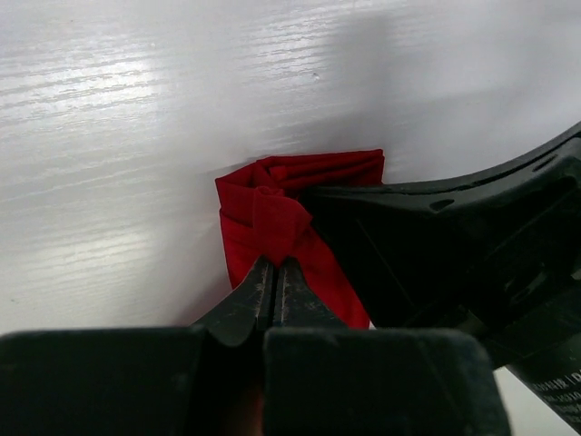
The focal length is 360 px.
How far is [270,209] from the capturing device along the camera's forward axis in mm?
136

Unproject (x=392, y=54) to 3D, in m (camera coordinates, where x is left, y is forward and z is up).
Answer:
(-0.050, 0.176, 0.084)

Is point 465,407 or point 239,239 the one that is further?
point 239,239

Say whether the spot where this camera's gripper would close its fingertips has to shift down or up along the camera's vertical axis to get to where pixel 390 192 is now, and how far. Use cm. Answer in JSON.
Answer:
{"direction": "up", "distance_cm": 3.0}

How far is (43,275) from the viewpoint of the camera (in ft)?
0.572

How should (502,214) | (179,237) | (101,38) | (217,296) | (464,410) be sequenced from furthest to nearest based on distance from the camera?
1. (217,296)
2. (179,237)
3. (101,38)
4. (502,214)
5. (464,410)

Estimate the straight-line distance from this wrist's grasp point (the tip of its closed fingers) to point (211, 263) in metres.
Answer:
0.061

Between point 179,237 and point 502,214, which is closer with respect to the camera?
point 502,214

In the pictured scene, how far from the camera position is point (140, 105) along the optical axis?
156mm

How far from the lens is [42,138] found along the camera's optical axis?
15.1cm

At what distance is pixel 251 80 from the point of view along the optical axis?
0.164 metres

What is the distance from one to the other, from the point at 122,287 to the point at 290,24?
6.13 inches

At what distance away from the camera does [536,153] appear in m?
0.122

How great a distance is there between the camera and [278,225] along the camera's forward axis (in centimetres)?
13.6

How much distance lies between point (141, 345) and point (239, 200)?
13.3 centimetres

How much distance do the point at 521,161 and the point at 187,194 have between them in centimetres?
14.4

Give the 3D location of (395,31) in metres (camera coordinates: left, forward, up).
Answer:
(-0.050, 0.172, 0.094)

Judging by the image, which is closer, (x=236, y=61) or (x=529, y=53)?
(x=236, y=61)

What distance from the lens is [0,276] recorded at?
16.9 centimetres

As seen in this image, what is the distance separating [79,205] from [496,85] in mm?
229

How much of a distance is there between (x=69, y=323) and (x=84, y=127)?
106 millimetres

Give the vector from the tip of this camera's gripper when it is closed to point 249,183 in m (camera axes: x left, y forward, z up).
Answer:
(0.016, 0.028, 0.036)

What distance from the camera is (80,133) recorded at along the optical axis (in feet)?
0.506

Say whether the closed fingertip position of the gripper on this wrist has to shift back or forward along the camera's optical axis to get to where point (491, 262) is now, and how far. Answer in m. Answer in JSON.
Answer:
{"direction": "back", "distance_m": 0.043}

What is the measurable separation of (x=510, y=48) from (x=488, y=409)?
22.2cm

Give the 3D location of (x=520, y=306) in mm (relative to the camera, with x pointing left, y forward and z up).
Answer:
(-66, 102, -24)

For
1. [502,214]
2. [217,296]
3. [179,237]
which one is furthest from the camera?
[217,296]
